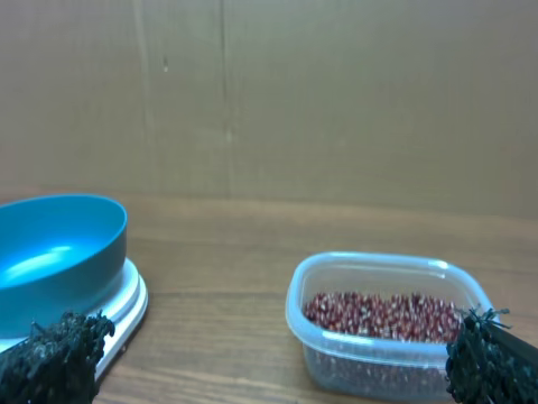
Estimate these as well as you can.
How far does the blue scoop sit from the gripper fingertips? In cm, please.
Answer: 39.3
